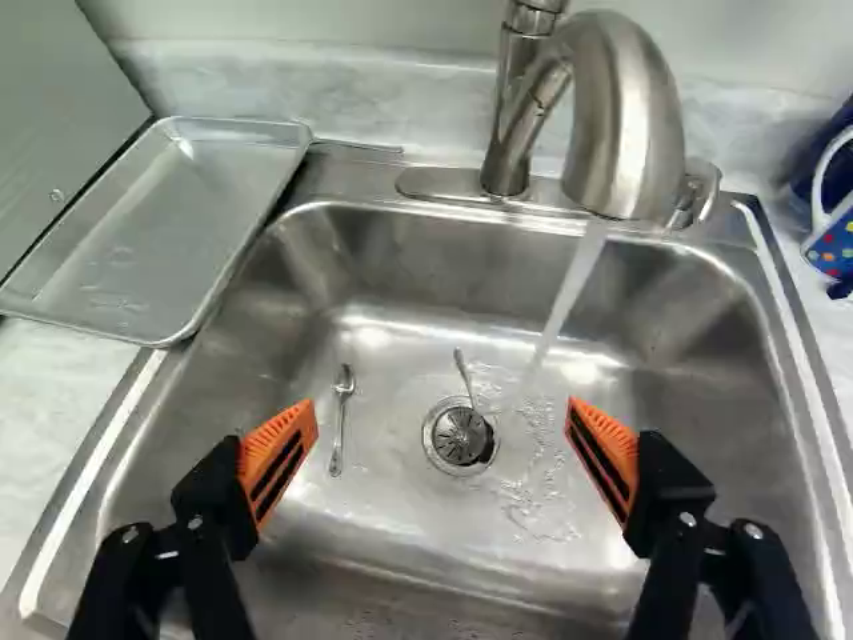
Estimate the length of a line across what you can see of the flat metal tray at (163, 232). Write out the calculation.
Actual size ≈ 32.2 cm
Opposite edges: (79, 328), (261, 121)
Apparent size = √((261 - 79)² + (328 - 121)²) = 276 px
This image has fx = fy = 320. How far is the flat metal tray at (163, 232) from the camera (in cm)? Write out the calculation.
Distance from the camera = focal length · actual size / apparent size = 320 · 32.2 / 276 = 37.3 cm
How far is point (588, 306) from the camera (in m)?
0.443
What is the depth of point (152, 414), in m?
0.275
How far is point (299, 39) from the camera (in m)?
0.371
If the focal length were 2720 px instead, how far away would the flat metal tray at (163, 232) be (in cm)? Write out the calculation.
Distance from the camera = focal length · actual size / apparent size = 2720 · 32.2 / 276 = 317.3 cm
